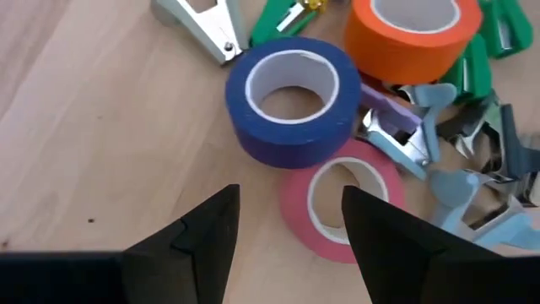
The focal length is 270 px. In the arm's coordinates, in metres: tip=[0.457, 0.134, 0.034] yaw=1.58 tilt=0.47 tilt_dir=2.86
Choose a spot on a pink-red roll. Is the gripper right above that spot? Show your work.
Pink-red roll: at (297, 209)
Where the gripper would land: (283, 195)
Offset right in the picture ≈ 0.007 m
Offset up in the picture ≈ -0.006 m
Picture right, in the arm's axes = (cos(yaw), sin(yaw)) = (cos(1.58), sin(1.58)) = (-0.009, 1.000)
Picture up, in the arm's axes = (-sin(yaw), cos(yaw)) = (-1.000, -0.009)
Move = offset right × picture right + offset up × picture up = 0.007 × (-0.009, 1.000) + (-0.006) × (-1.000, -0.009) = (0.006, 0.007) m
Target = tip + move = (0.457, 0.134) + (0.006, 0.007) = (0.463, 0.141) m
Distance to move = √(0.006² + 0.007²) = 0.009 m
Lined up (within 0.02 m)? 0.009 < 0.02, so yes
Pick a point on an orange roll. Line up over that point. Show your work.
Orange roll: at (414, 34)
Where the gripper would land: (283, 195)
Offset right in the picture ≈ 0.057 m
Offset up in the picture ≈ 0.073 m
Picture right, in the arm's axes = (cos(yaw), sin(yaw)) = (cos(1.58), sin(1.58)) = (-0.009, 1.000)
Picture up, in the arm's axes = (-sin(yaw), cos(yaw)) = (-1.000, -0.009)
Move = offset right × picture right + offset up × picture up = 0.057 × (-0.009, 1.000) + 0.073 × (-1.000, -0.009) = (-0.074, 0.056) m
Target = tip + move = (0.457, 0.134) + (-0.074, 0.056) = (0.383, 0.190) m
Distance to move = √((-0.074)² + 0.056²) = 0.093 m
Already lined up (within 0.02 m)? 0.093 ≥ 0.02, so no
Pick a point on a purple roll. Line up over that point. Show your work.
Purple roll: at (294, 96)
Where the gripper would land: (283, 195)
Offset right in the picture ≈ 0.011 m
Offset up in the picture ≈ 0.055 m
Picture right, in the arm's axes = (cos(yaw), sin(yaw)) = (cos(1.58), sin(1.58)) = (-0.009, 1.000)
Picture up, in the arm's axes = (-sin(yaw), cos(yaw)) = (-1.000, -0.009)
Move = offset right × picture right + offset up × picture up = 0.011 × (-0.009, 1.000) + 0.055 × (-1.000, -0.009) = (-0.055, 0.011) m
Target = tip + move = (0.457, 0.134) + (-0.055, 0.011) = (0.402, 0.145) m
Distance to move = √((-0.055)² + 0.011²) = 0.056 m
Already lined up (within 0.02 m)? 0.056 ≥ 0.02, so no
